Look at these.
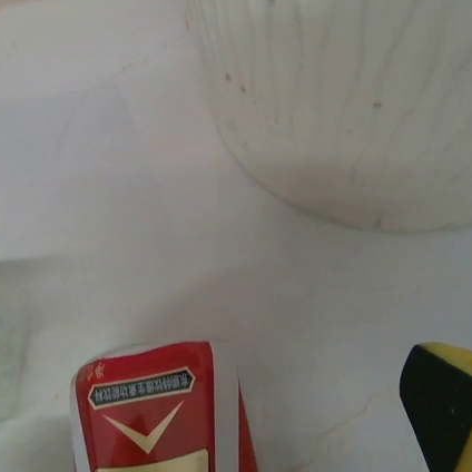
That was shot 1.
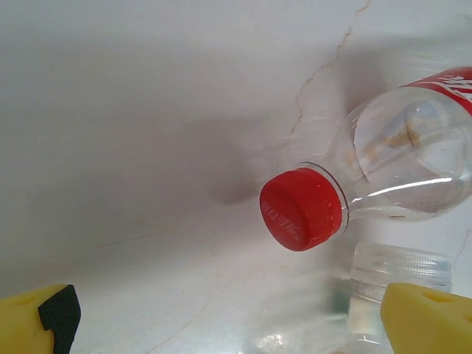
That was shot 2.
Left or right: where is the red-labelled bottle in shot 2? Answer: Right.
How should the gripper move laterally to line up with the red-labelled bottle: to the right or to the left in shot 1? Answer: Left.
